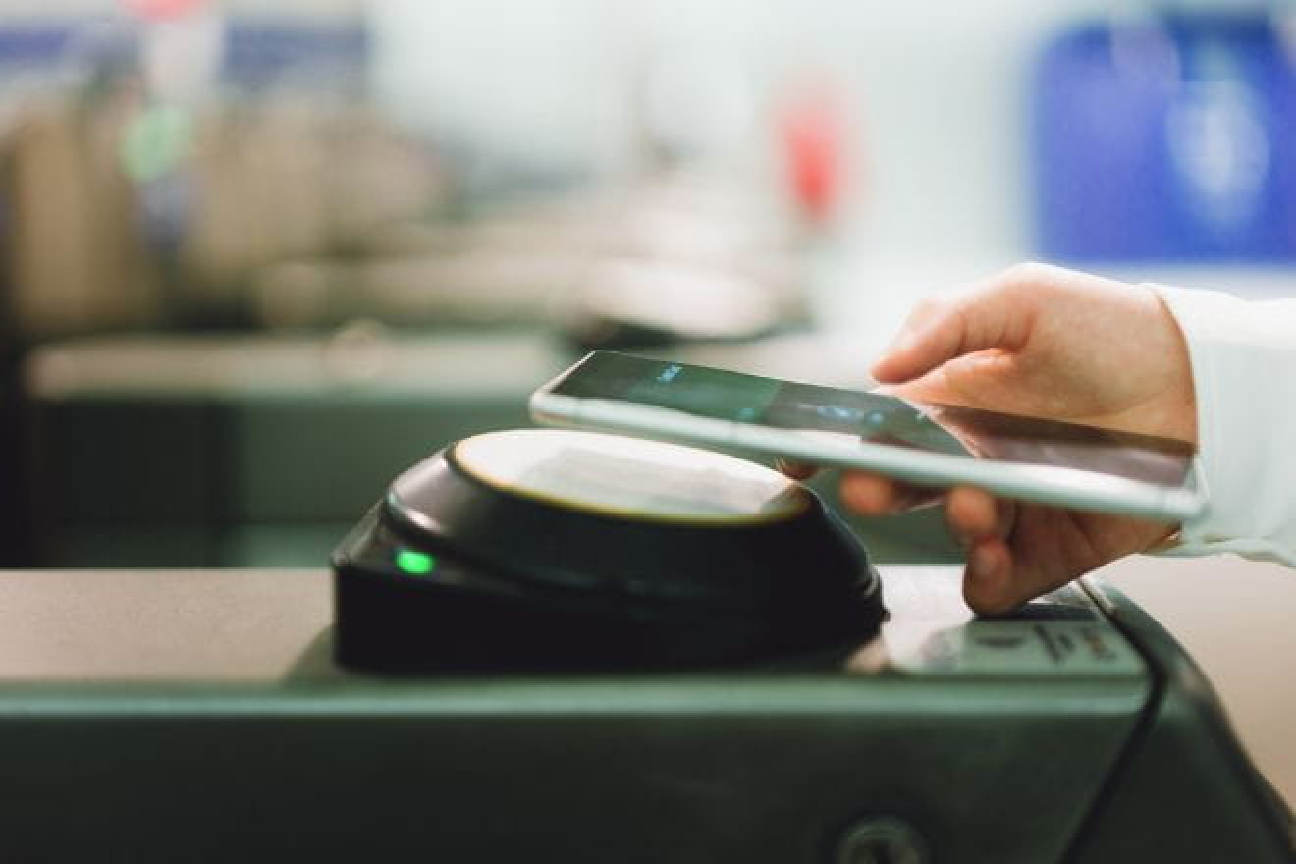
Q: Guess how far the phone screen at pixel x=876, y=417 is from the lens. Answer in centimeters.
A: 52.6 cm
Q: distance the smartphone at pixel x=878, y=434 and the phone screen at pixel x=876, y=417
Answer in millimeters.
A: 16 mm
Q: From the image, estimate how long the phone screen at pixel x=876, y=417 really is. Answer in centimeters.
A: 14.2 cm
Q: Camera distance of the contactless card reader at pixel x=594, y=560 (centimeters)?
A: 47.3 cm
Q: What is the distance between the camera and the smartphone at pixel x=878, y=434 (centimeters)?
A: 51.0 cm
